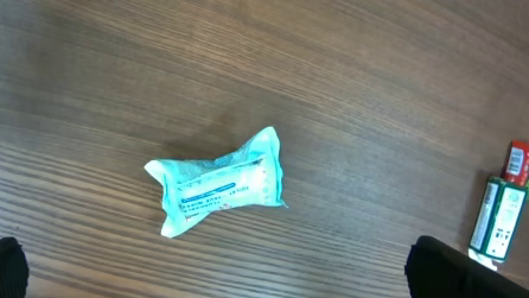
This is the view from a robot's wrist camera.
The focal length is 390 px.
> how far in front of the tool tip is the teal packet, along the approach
8.2 inches or so.
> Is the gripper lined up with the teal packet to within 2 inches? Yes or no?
no
